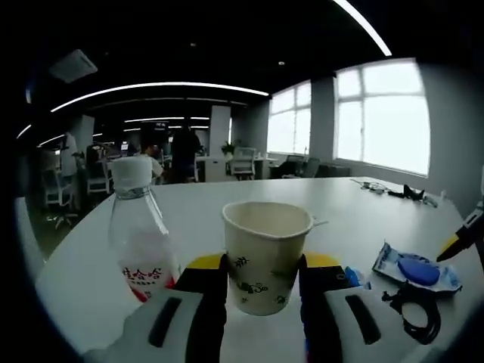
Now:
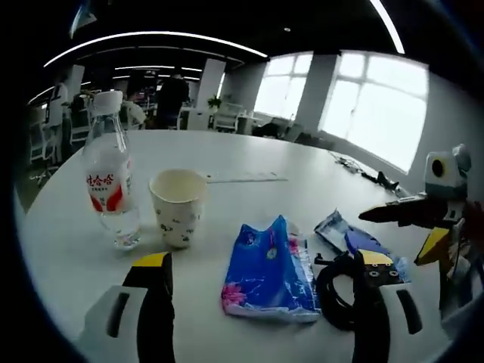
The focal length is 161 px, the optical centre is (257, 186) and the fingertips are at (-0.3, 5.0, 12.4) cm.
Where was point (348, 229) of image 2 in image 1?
[399, 257]
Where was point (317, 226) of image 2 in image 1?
[374, 265]
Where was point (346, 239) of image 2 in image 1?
[400, 267]
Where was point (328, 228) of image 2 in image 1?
[383, 262]
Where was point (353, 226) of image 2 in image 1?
[402, 253]
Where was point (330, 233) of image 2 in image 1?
[386, 267]
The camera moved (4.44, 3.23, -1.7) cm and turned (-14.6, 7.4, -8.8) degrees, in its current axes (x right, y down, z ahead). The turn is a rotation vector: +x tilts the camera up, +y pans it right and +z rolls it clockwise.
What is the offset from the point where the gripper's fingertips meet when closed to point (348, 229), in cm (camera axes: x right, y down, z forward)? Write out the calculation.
Same point in image 1: (399, 257)
Lens distortion: too large to triangulate
Depth ≈ 28.3 cm
Right of the camera ≈ 18.5 cm
Down from the camera ≈ 8.8 cm
Offset = (right, down, depth) − fingertips = (18.5, 8.8, 28.3) − (-0.3, 5.0, 12.4) = (18.8, 3.8, 15.9) cm
Between the fingers? no
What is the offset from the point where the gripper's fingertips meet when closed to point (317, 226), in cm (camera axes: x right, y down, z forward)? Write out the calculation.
Same point in image 1: (374, 265)
Lens distortion: too large to triangulate
Depth ≈ 25.9 cm
Right of the camera ≈ 10.3 cm
Down from the camera ≈ 6.9 cm
Offset = (right, down, depth) − fingertips = (10.3, 6.9, 25.9) − (-0.3, 5.0, 12.4) = (10.6, 1.9, 13.5) cm
Between the fingers? no
